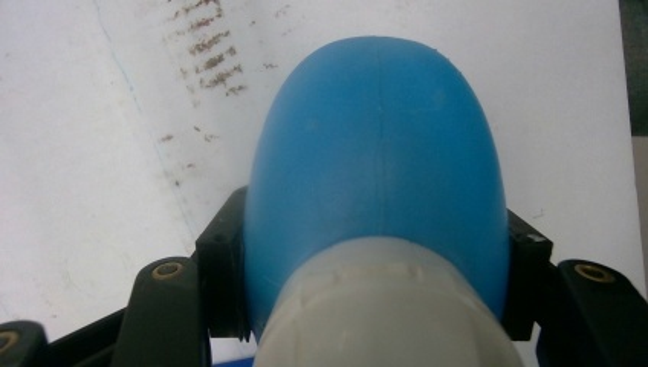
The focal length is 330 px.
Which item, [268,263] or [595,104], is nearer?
[268,263]

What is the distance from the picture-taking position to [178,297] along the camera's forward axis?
64mm

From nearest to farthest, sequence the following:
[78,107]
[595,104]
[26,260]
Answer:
[595,104] < [78,107] < [26,260]

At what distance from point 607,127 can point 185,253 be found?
294mm

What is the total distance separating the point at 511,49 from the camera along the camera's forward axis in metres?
0.198

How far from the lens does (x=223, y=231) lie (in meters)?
0.082

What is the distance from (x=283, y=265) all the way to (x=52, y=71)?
246 mm

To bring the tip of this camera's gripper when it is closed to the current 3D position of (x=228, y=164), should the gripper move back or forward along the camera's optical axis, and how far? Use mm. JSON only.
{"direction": "forward", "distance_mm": 113}

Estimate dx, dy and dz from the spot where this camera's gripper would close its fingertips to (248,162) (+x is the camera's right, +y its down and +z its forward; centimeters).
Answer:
(-6.1, -2.2, 11.2)

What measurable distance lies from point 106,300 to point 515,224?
294 millimetres

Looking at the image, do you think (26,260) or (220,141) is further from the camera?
(26,260)

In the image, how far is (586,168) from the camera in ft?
0.689

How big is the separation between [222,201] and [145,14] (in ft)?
0.422

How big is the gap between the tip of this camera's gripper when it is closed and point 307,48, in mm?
132

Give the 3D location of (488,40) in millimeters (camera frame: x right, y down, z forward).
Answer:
(98, -86, 198)

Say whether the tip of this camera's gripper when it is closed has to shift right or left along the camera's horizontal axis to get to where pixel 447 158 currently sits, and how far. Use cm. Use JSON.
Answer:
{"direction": "right", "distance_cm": 1.9}

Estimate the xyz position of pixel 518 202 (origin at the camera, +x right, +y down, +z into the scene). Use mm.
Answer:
(129, 12, 218)

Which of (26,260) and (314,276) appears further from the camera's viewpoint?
(26,260)

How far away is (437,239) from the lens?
7.3 centimetres

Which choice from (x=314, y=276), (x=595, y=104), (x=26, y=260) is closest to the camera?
(x=314, y=276)

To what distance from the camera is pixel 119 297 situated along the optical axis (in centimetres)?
25.9

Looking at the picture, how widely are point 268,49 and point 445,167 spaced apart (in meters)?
0.167

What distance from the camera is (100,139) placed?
23.0 centimetres

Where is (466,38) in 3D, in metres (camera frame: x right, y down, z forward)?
(0.086, -0.087, 0.198)

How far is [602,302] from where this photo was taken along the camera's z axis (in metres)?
0.064

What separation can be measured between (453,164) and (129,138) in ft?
0.738

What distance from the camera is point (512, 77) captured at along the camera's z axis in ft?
0.660
